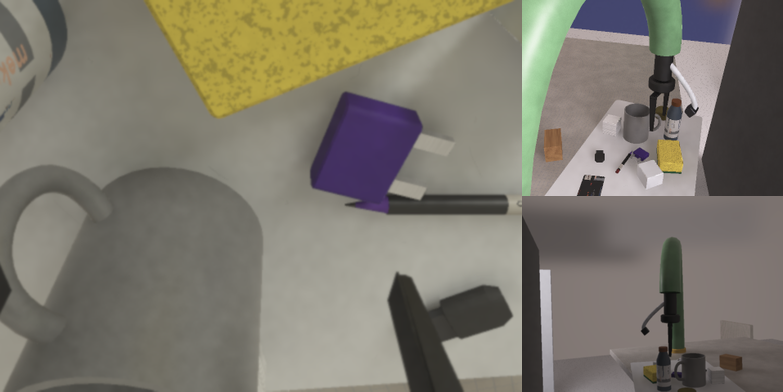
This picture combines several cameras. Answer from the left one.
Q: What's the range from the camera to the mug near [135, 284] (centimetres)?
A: About 15.4 centimetres.
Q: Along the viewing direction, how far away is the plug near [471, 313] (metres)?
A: It's about 0.237 metres away.
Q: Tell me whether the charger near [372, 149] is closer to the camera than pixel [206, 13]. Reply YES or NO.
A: NO
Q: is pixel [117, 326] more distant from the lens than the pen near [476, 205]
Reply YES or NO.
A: NO
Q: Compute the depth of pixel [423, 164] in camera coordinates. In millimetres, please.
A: Somewhere near 199 millimetres.
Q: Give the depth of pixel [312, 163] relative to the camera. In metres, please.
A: 0.200 metres, roughly.
